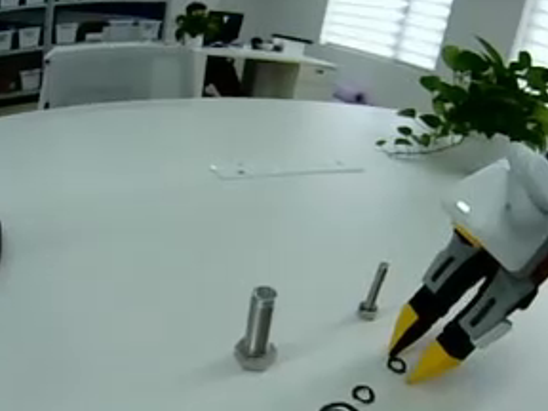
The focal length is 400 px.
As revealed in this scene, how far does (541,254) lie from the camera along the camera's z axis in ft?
0.771

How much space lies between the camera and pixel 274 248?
46.9cm

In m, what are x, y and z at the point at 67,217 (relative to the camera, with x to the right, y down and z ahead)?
(-0.260, 0.005, 0.465)

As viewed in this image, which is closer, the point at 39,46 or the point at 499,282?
the point at 499,282

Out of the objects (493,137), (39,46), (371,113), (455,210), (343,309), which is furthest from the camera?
(39,46)

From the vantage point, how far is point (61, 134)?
0.769 metres

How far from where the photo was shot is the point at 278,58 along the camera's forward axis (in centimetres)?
308.5

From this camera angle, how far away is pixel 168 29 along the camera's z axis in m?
4.037

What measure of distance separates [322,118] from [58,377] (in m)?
1.014

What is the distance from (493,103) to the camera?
0.876 meters

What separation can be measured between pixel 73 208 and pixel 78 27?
3.907 meters

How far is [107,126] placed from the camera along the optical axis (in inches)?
32.76

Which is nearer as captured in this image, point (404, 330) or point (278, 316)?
point (404, 330)

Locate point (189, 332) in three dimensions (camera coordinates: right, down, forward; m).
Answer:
(-0.073, 0.105, 0.324)

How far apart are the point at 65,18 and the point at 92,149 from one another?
368.1 centimetres

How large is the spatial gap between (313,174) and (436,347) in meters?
0.466

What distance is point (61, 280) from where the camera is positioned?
14.11 inches

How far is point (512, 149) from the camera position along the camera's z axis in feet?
0.746

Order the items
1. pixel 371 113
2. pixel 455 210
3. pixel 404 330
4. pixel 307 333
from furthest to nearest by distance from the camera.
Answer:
pixel 371 113 → pixel 307 333 → pixel 404 330 → pixel 455 210

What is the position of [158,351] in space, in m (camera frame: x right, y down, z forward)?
(-0.094, 0.113, 0.299)

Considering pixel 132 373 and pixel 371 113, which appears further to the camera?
pixel 371 113

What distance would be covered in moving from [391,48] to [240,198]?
321.2cm

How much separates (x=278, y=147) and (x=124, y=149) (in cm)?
30.3
